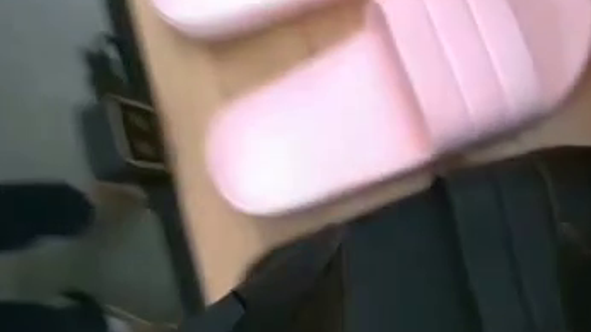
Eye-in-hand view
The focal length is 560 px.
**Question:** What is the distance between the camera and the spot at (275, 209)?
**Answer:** 328 mm.

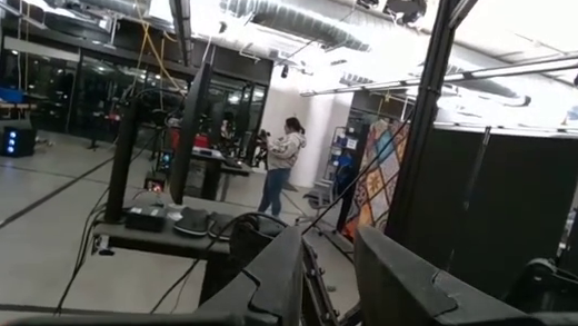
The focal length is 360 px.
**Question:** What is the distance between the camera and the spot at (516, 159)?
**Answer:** 2769 mm.

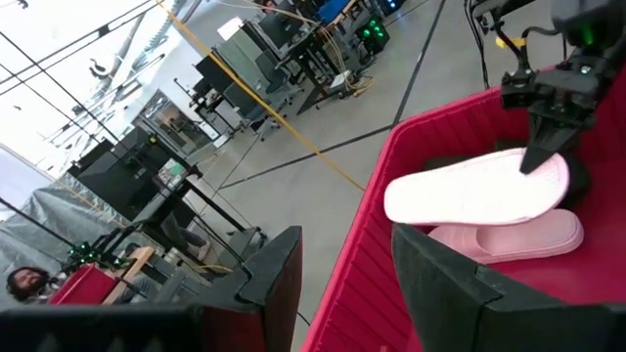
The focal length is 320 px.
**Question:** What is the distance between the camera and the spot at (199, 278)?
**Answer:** 2835 mm.

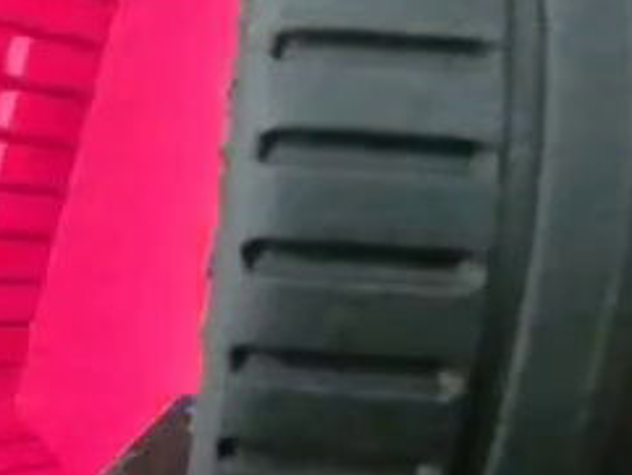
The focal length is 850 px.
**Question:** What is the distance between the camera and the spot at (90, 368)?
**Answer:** 511 mm.

